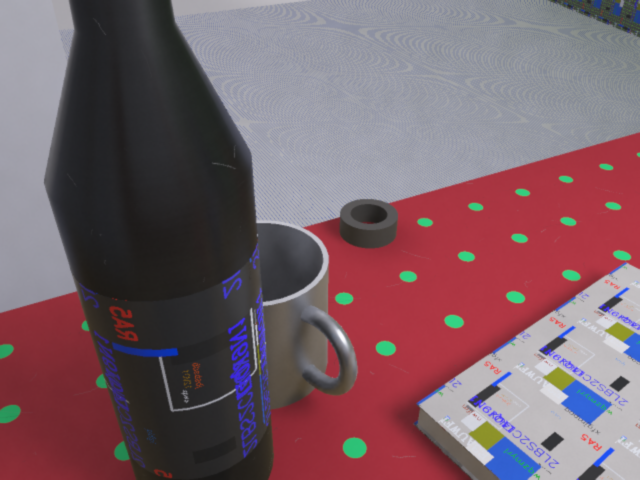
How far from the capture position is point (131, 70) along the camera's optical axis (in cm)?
18.0

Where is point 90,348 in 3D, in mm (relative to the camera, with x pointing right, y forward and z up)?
(-157, 396, -74)

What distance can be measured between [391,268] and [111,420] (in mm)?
236

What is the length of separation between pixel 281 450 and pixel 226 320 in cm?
13.5

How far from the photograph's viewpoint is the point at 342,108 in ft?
9.667

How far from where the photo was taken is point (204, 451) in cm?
26.3

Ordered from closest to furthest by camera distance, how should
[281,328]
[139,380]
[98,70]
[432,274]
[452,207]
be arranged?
[98,70] → [139,380] → [281,328] → [432,274] → [452,207]

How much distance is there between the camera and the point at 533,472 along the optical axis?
299 mm

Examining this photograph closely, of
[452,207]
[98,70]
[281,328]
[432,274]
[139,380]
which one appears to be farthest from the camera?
[452,207]

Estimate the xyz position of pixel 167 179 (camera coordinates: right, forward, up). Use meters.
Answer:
(-0.050, 0.189, 0.020)

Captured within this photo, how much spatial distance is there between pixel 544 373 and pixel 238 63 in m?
3.429

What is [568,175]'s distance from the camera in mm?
598

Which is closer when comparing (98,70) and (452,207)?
(98,70)

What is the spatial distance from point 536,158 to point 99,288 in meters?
2.526

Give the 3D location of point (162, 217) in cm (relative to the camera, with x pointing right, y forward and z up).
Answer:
(-5.2, 19.1, 0.7)

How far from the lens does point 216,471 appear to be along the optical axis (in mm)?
274

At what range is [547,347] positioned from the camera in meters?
0.371

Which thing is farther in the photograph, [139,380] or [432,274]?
[432,274]

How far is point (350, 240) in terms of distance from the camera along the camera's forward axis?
495mm

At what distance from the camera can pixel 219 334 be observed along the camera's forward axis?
230mm

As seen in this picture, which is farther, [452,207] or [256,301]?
[452,207]

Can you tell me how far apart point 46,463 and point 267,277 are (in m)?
0.170

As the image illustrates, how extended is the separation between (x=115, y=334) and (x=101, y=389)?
167 millimetres
